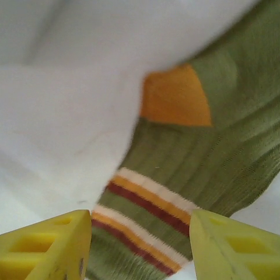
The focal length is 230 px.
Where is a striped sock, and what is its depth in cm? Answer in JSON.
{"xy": [220, 157], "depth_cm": 15.0}
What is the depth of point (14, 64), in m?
0.192
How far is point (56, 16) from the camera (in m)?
0.167
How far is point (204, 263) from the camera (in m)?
0.076
